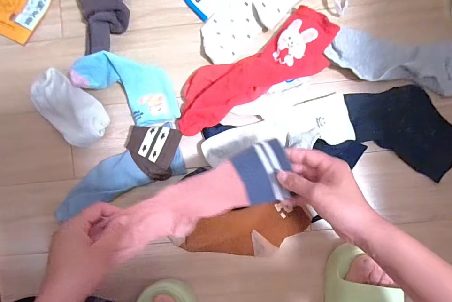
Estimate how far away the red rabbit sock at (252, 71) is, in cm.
44.8
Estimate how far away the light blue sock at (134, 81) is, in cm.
45.1
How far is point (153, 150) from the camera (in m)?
0.463
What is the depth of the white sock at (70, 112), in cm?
47.2
